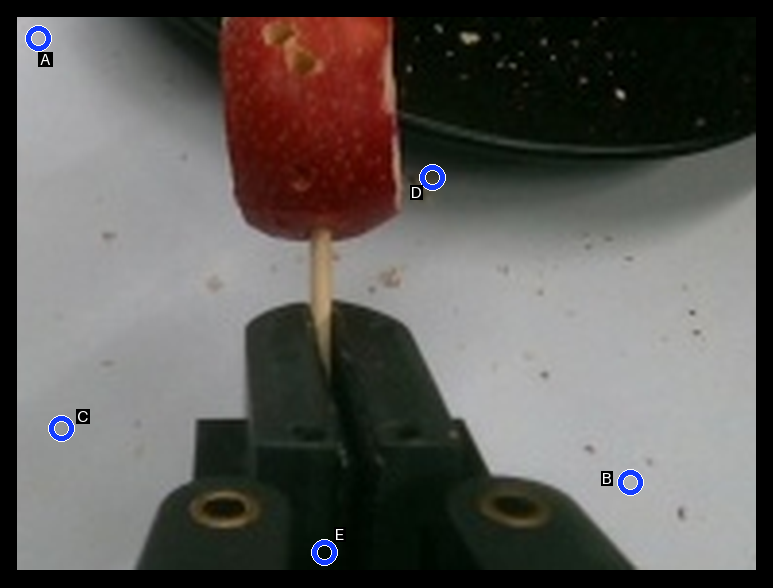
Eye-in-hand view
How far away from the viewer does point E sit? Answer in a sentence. The camera is separated from point E by 7.8 centimetres.
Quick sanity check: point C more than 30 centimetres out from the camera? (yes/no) no
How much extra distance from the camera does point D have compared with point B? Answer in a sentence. Measured from the camera, point D sits behind point B by 3.5 centimetres.
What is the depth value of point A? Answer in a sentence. Point A appears at a camera distance of 19.3 centimetres.
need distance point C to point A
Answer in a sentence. Taking depth into account, point C and point A are 10.5 centimetres apart.
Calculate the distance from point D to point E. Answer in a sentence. Measured in 3D, the distance from point D to point E is 13.2 centimetres.
